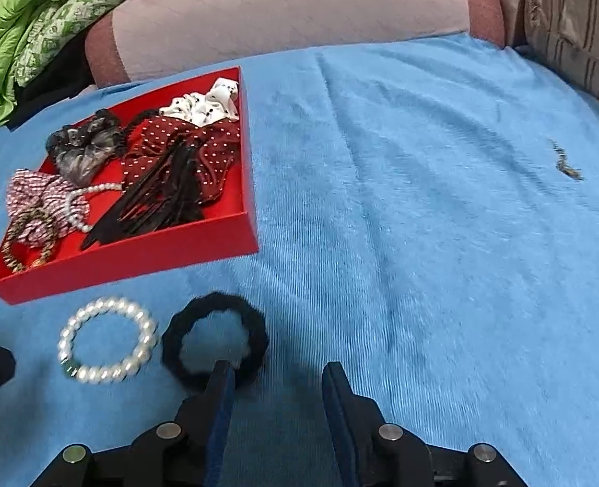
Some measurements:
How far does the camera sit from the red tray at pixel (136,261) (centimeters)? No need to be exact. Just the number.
18
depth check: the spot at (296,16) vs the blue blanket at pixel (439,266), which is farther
spot at (296,16)
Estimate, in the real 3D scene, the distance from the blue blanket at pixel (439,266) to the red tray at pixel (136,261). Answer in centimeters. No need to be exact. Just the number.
18
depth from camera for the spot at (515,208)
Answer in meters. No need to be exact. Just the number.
0.19
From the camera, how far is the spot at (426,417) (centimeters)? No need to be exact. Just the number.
12
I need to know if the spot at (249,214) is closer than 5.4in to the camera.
no
